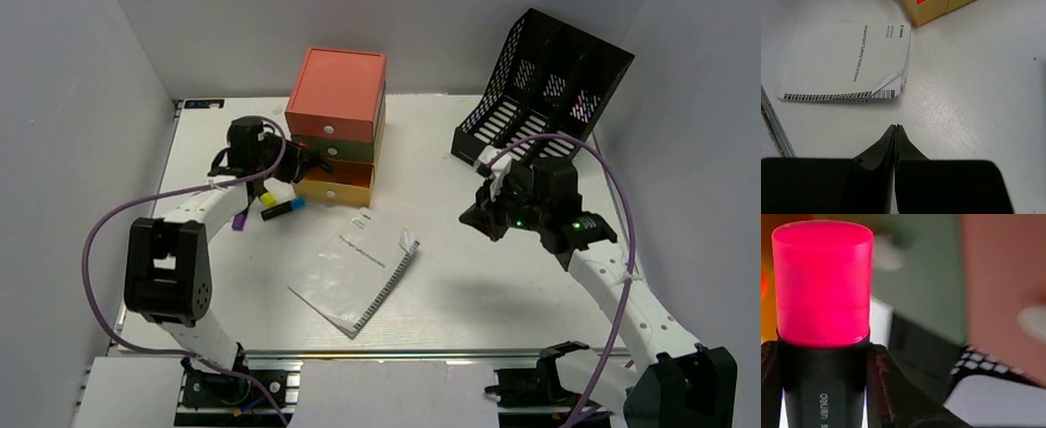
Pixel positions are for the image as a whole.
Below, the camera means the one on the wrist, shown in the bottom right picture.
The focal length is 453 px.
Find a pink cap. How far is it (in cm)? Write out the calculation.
Location: (823, 338)
Endpoints: (822, 221), (822, 347)
Span in pixels = 347 - 221 = 126 px
True span: about 3.4 cm
Distance from the camera = focal length * true span / span in pixels = 453 * 3.4 / 126 = 12.2 cm
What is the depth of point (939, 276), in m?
0.195
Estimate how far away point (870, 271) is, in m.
0.121
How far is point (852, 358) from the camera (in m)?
0.127
